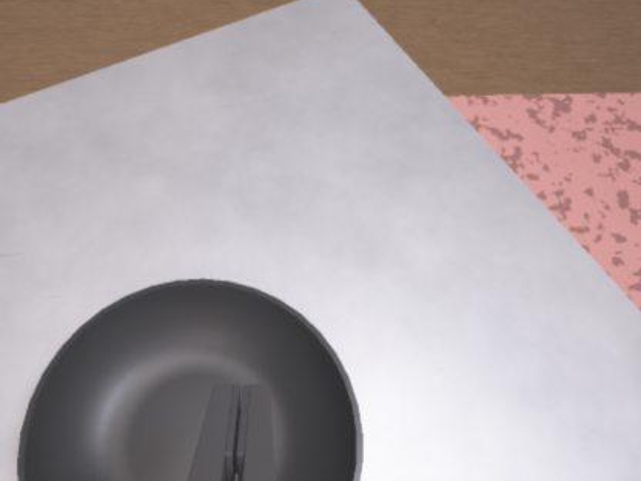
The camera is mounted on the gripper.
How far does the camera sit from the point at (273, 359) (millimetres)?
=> ~274 mm
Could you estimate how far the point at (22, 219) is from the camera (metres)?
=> ~0.303 m
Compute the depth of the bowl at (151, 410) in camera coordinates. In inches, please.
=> ~10.2 in
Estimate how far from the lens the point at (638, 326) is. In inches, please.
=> ~12.7 in
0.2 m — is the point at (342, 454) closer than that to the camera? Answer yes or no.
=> no
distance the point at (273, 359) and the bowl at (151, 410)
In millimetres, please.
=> ~66 mm
